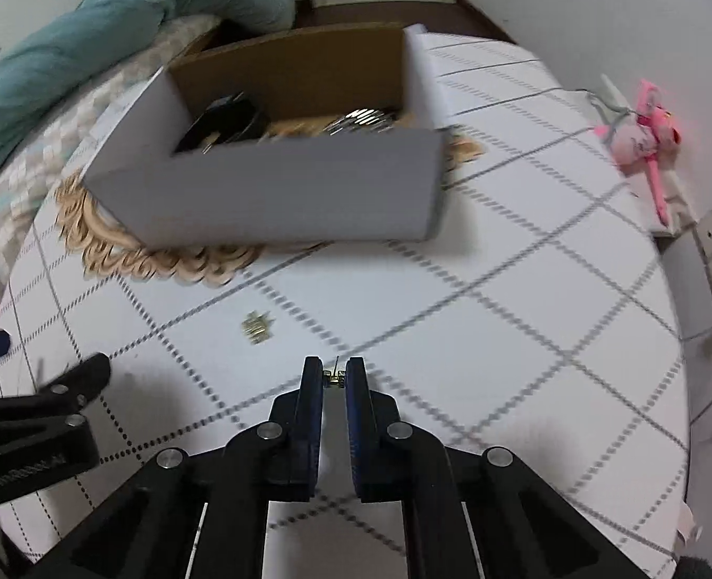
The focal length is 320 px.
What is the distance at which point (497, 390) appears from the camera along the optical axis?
0.425 ft

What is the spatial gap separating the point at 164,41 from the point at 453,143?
0.646m

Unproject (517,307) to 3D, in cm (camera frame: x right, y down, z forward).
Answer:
(7.9, 0.9, 14.4)

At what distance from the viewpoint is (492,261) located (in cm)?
15.6

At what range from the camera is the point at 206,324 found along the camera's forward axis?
15.3cm

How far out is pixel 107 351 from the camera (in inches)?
5.87

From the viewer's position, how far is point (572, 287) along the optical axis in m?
0.146

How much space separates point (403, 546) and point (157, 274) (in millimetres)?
194

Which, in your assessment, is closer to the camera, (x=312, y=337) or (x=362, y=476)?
(x=362, y=476)

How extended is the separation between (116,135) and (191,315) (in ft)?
0.381

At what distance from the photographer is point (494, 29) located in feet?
3.689

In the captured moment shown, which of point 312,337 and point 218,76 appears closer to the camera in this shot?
point 312,337

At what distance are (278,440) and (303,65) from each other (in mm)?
213

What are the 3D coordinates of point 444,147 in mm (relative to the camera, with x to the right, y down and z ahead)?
(33, -51, 107)

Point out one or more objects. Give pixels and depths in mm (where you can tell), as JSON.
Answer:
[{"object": "tabletop", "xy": [520, 295], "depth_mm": 147}, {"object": "pink toy", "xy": [644, 137]}, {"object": "open box", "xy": [282, 190], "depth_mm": 130}, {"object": "table", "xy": [520, 327], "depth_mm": 140}]

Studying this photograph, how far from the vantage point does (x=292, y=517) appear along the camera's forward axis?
112mm

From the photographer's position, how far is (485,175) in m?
0.181

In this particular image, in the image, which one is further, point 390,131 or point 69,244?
point 69,244
